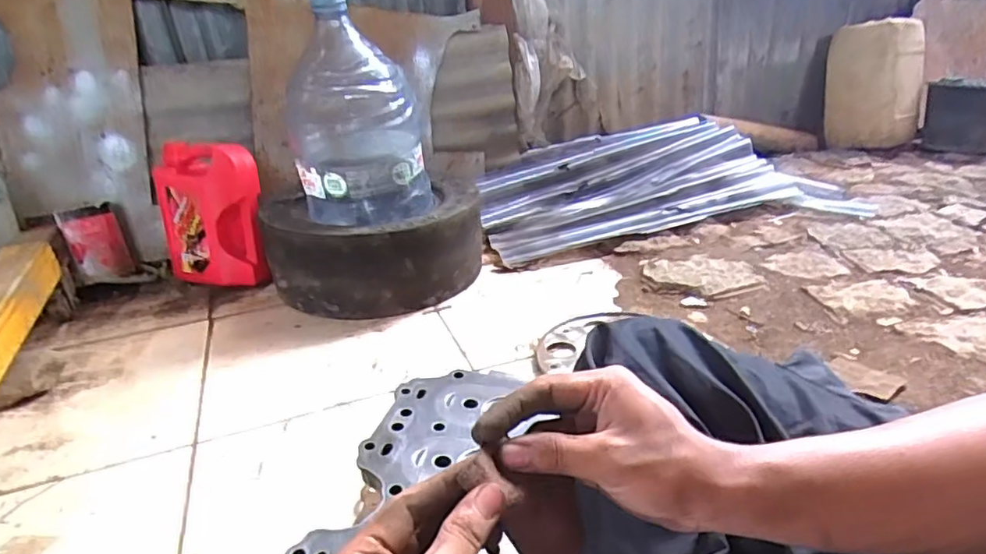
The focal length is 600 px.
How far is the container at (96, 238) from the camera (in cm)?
122.0
